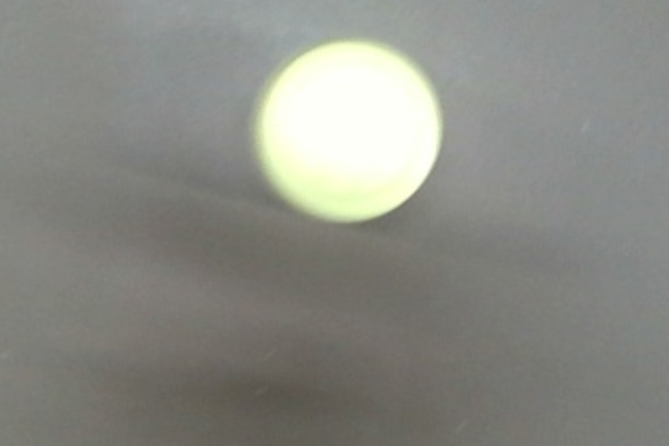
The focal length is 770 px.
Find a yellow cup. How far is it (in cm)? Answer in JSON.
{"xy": [348, 131], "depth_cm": 23.4}
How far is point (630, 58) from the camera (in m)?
0.311
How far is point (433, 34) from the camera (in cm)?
31.2
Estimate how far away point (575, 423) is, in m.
0.330
